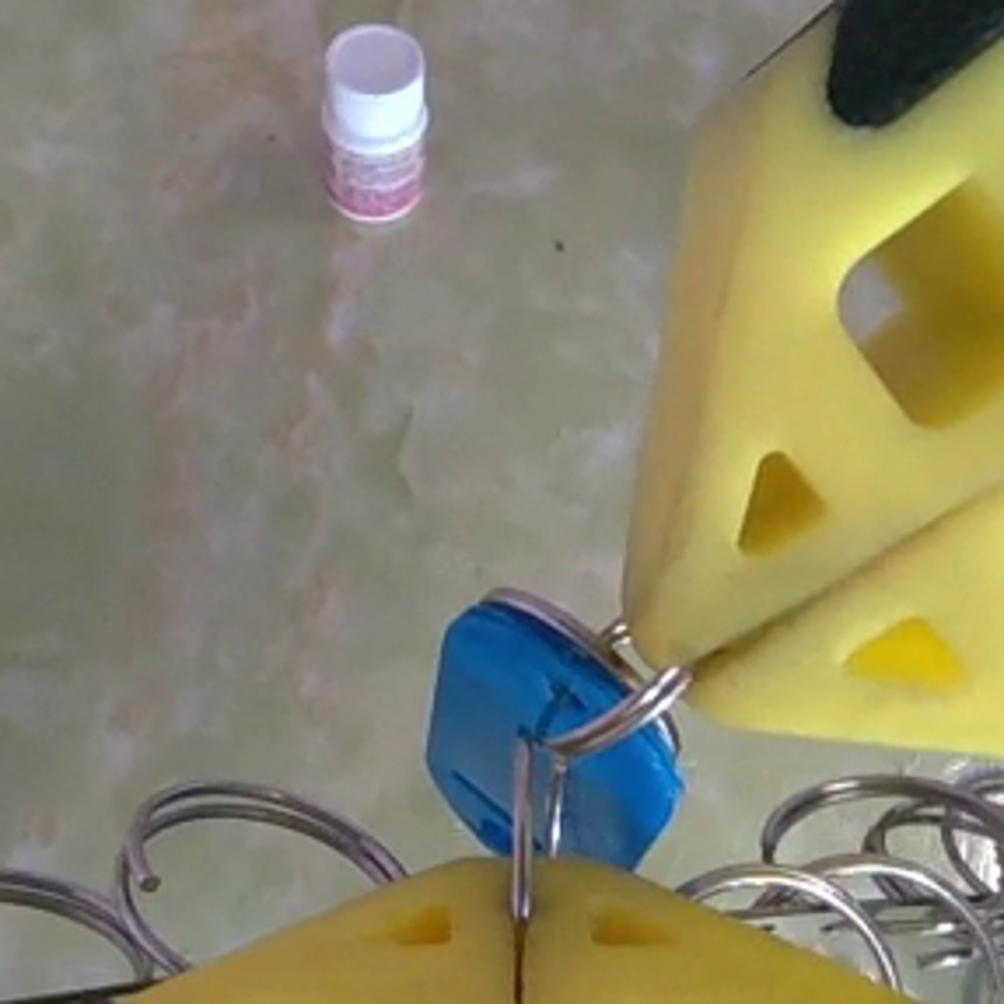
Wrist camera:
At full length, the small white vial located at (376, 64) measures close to 6 centimeters.
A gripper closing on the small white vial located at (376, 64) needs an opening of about 3 centimeters.
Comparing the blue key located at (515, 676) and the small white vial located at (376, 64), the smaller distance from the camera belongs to the blue key.
